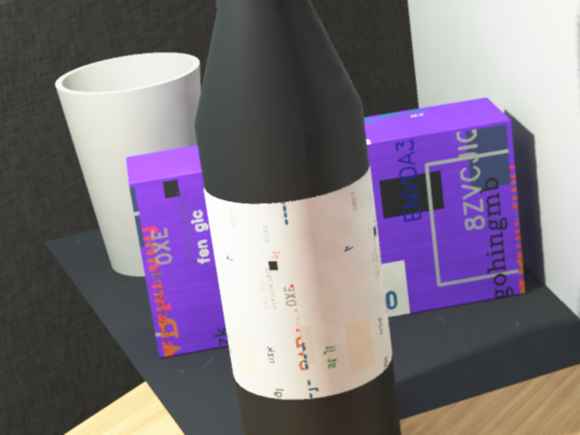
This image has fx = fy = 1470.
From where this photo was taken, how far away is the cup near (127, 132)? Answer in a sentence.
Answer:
The picture puts the cup near (127, 132) at a depth of 73.0 cm.
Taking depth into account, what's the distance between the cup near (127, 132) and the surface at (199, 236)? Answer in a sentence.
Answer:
The cup near (127, 132) and the surface at (199, 236) sit about 10.1 cm from each other.
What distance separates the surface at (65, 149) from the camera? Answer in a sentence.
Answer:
The distance from the camera to the surface at (65, 149) is 100.8 cm.
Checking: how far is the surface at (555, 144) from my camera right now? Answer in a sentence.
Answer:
The surface at (555, 144) has a depth from the camera of 64.0 cm.
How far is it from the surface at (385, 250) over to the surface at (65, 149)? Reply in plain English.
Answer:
Straight-line distance, the surface at (385, 250) to the surface at (65, 149): 39.9 cm.
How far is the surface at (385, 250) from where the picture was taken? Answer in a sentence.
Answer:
Relative to the camera, the surface at (385, 250) sits at a depth of 66.7 cm.
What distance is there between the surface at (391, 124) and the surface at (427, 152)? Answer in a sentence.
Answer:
The segment joining the surface at (391, 124) and the surface at (427, 152) has a length of 2.5 cm.
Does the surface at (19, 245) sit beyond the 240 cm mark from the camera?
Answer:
No
